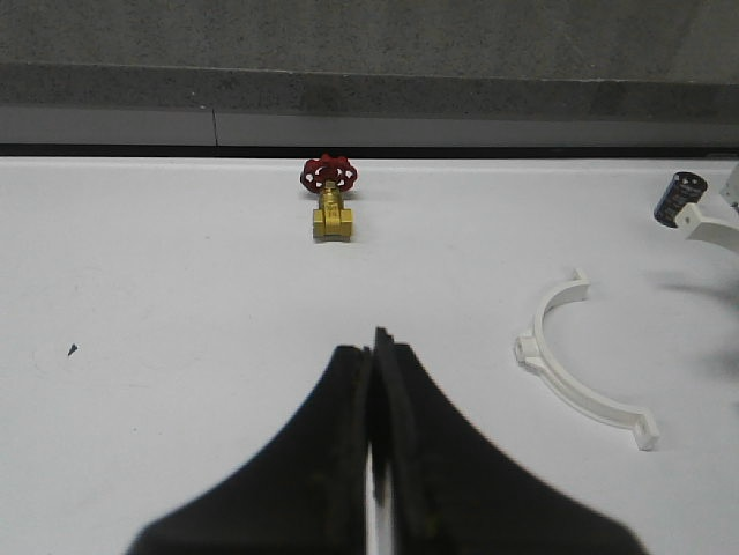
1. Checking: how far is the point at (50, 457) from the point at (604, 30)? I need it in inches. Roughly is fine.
25 in
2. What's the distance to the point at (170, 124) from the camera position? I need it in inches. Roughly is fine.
21 in
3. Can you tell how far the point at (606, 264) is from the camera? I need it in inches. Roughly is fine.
20 in
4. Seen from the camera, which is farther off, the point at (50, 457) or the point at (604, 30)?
the point at (604, 30)
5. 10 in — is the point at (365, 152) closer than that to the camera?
no
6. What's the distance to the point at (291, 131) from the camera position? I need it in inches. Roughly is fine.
22 in
